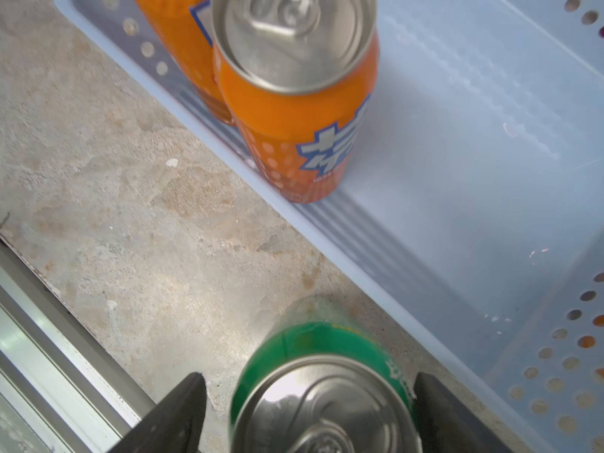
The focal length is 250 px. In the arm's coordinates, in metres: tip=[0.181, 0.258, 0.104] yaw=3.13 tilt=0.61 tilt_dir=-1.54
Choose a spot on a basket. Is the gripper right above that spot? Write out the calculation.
Basket: at (467, 176)
Going straight down, the gripper lands at: (310, 384)
Offset right in the picture ≈ 0.116 m
Offset up in the picture ≈ 0.109 m
Picture right, in the arm's axes = (cos(yaw), sin(yaw)) = (cos(3.13), sin(3.13)) = (-1.000, 0.012)
Picture up, in the arm's axes = (-sin(yaw), cos(yaw)) = (-0.012, -1.000)
Move = offset right × picture right + offset up × picture up = 0.116 × (-1.000, 0.012) + 0.109 × (-0.012, -1.000) = (-0.117, -0.108) m
New position = tip + move = (0.181, 0.258) + (-0.117, -0.108) = (0.064, 0.150) m
Length of the move = √((-0.117)² + (-0.108)²) = 0.159 m
Lined up (within 0.02 m)? 0.159 ≥ 0.02, so no
